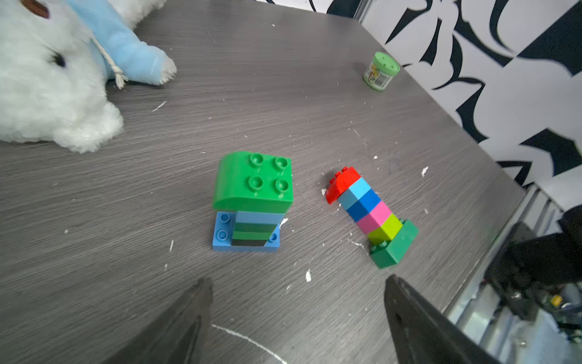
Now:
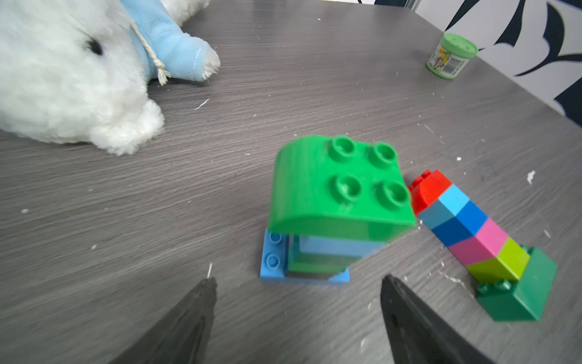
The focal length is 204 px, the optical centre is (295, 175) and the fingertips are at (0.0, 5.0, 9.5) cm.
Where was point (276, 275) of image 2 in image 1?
[225, 245]
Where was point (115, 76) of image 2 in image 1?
[78, 84]
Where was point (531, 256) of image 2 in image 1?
[403, 225]
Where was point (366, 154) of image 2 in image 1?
[271, 163]
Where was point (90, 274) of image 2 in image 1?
[66, 252]
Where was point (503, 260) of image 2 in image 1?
[385, 228]
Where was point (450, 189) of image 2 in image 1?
[358, 181]
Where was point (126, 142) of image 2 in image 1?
[89, 142]
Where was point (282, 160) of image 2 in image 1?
[221, 167]
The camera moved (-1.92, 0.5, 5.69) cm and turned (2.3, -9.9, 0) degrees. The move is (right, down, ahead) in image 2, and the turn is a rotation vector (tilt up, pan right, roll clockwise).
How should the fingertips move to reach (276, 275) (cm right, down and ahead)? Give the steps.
Match in image 1: (225, 245)
Lens distortion: small
With the camera's turn undone = (225, 245) rotated by (-2.3, 9.9, 0) degrees = (262, 251)
Shift in y = 251 - 275 = -24 px
Pixels from centre = 251 - 175 = 76 px
Depth = (focal length * move down - pixels from centre * move ahead) / shift = (204 * 0.5 - 76 * 5.69) / (-24) = (102 - 432.44) / (-24) = -330.44 / (-24) = 13.8 cm
Right of the camera ≈ -1.3 cm
Down from the camera ≈ 6.4 cm
From the fingertips = (right, down, depth) - fingertips = (-1.3, 6.4, 13.8) - (0.0, 5.0, 9.5) = (-1.3, 1.4, 4.3) cm
Between the fingers? no
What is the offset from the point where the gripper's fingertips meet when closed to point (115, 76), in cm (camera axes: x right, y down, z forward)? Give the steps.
Match in image 1: (78, 84)
Lens distortion: small
With the camera's turn undone = (78, 84) rotated by (-2.3, 9.9, 0) degrees = (144, 106)
Shift in y = 106 - 76 = 30 px
Pixels from centre = 106 - 175 = -69 px
Depth = (focal length * move down - pixels from centre * move ahead) / shift = (204 * 0.5 - (-69) * 5.69) / 30 = (102 - (-392.61)) / 30 = 494.61 / 30 = 16.5 cm
Right of the camera ≈ -14.7 cm
Down from the camera ≈ -7.5 cm
From the fingertips = (right, down, depth) - fingertips = (-14.7, -7.5, 16.5) - (0.0, 5.0, 9.5) = (-14.7, -12.5, 7.0) cm
Between the fingers? no
